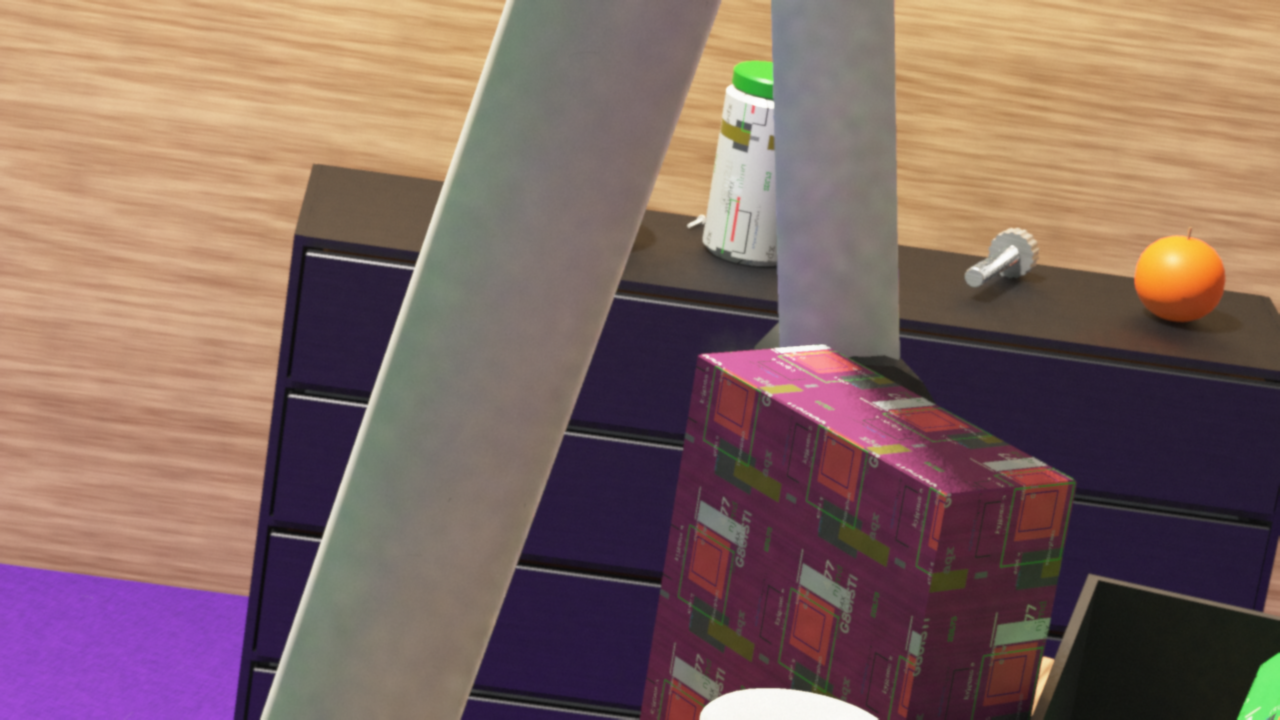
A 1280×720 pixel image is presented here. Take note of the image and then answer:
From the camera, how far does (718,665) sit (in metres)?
1.510

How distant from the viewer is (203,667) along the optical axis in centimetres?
359.6

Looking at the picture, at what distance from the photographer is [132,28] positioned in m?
3.601

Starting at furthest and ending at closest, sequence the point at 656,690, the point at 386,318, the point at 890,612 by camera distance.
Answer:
the point at 386,318
the point at 656,690
the point at 890,612

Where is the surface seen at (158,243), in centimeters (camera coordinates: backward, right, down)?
(-366.6, -45.6, -11.0)

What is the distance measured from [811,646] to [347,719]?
15.60 inches

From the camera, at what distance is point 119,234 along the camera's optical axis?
3.663m

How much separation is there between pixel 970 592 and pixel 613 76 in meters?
0.445

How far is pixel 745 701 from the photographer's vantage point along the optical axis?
4.384 feet

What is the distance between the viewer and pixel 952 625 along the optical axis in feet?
4.651

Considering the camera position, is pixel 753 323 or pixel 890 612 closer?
pixel 890 612

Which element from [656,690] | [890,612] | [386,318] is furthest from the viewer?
[386,318]

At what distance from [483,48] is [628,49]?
8.543 feet

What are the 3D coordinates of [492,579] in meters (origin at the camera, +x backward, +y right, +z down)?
(-1.088, -0.041, 0.062)

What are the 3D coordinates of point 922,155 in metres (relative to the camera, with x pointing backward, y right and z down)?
(-3.647, 0.266, -0.193)

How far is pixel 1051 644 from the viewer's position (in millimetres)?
3035

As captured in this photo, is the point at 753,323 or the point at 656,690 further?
the point at 753,323

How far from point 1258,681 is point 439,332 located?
48.3cm

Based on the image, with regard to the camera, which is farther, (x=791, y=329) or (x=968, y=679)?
(x=791, y=329)

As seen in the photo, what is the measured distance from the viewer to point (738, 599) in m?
1.497

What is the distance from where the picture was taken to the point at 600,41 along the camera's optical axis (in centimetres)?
101.8

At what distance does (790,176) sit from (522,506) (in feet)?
1.735

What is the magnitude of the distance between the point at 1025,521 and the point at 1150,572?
5.315 feet
